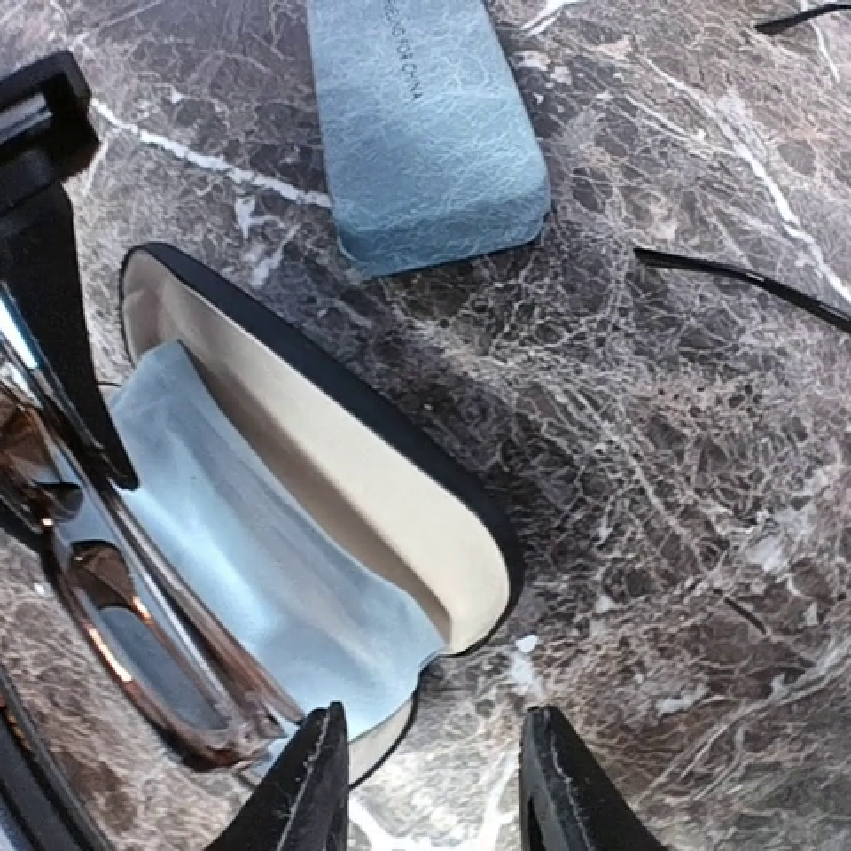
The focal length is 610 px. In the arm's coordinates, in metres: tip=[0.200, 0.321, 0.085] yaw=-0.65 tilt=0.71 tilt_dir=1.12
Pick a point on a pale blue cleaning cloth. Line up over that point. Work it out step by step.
Pale blue cleaning cloth: pixel (335, 630)
Spot straight below the gripper: (478, 670)
Offset right in the picture ~ -0.037 m
Offset up in the picture ~ 0.013 m
Picture right, in the arm's axes = (cos(yaw), sin(yaw)) = (cos(-0.65), sin(-0.65)) = (0.796, -0.605)
Picture up, in the arm's axes = (-sin(yaw), cos(yaw)) = (0.605, 0.796)
Move = offset right * picture right + offset up * picture up = -0.037 * (0.796, -0.605) + 0.013 * (0.605, 0.796) = (-0.022, 0.033) m
Goal = tip + move = (0.200, 0.321) + (-0.022, 0.033) = (0.178, 0.354) m
Distance to move = sqrt((-0.022)**2 + 0.033**2) = 0.040 m
Lined up to begin with (within 0.02 m)? 0.040 >= 0.02, so no
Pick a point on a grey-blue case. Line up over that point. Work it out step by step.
Grey-blue case: pixel (431, 149)
Spot straight below the gripper: (478, 670)
Offset right in the picture ~ -0.007 m
Offset up in the picture ~ 0.150 m
Picture right, in the arm's axes = (cos(yaw), sin(yaw)) = (cos(-0.65), sin(-0.65)) = (0.796, -0.605)
Picture up, in the arm's axes = (-sin(yaw), cos(yaw)) = (0.605, 0.796)
Move = offset right * picture right + offset up * picture up = -0.007 * (0.796, -0.605) + 0.150 * (0.605, 0.796) = (0.085, 0.124) m
Goal = tip + move = (0.200, 0.321) + (0.085, 0.124) = (0.285, 0.445) m
Distance to move = sqrt(0.085**2 + 0.124**2) = 0.150 m
Lined up to begin with (within 0.02 m)? 0.150 >= 0.02, so no
